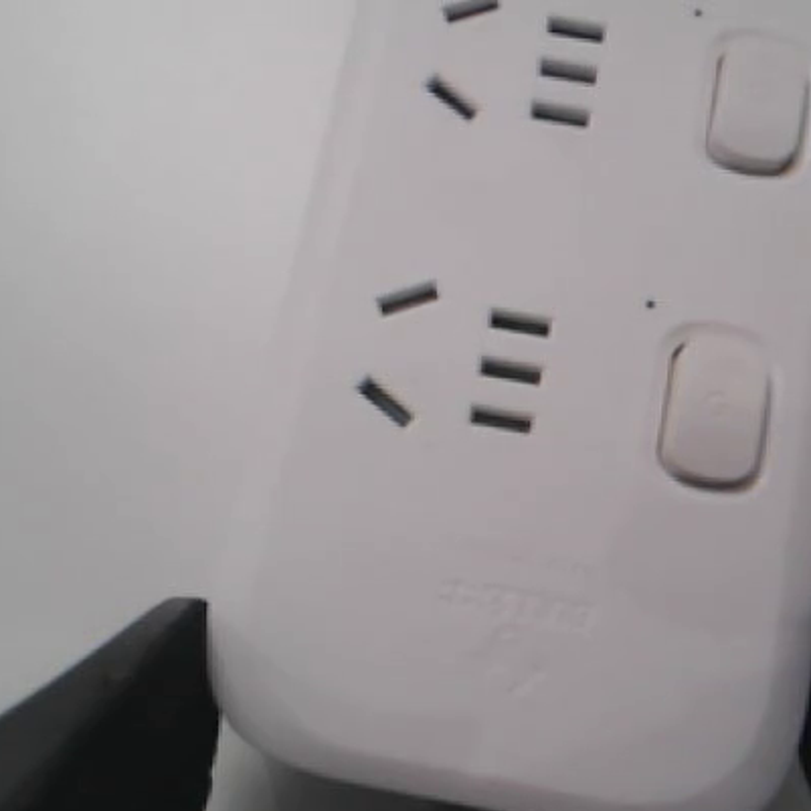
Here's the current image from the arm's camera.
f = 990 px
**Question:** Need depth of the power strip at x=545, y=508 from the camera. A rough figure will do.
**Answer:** around 11 cm

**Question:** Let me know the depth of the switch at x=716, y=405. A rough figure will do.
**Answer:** around 12 cm

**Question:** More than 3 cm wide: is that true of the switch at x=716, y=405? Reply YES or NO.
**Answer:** NO

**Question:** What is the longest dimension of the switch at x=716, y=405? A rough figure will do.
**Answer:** around 2 cm

